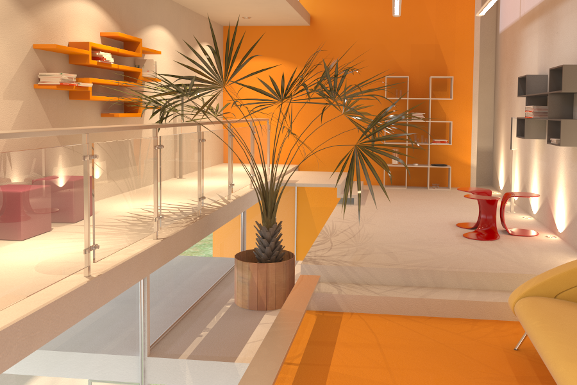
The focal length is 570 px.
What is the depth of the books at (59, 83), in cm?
524.5
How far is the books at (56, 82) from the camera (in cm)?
524.1
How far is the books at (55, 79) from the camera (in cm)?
523.6
